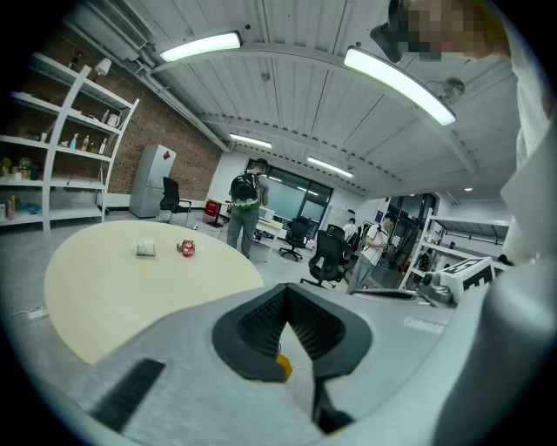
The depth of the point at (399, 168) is 218.1 centimetres.
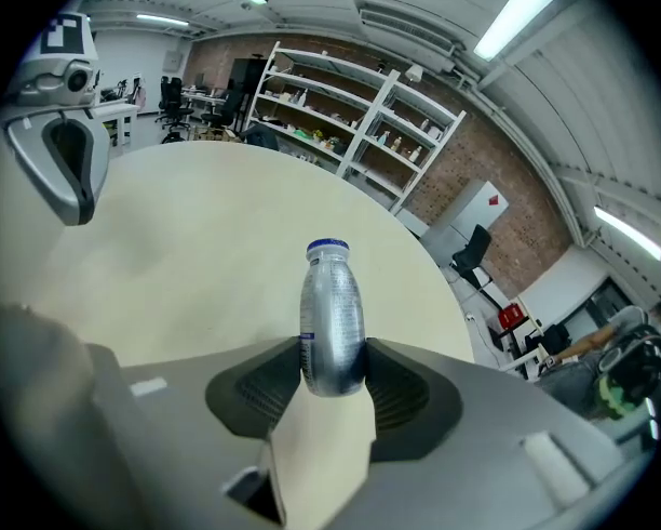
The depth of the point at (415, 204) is 258.6 centimetres.
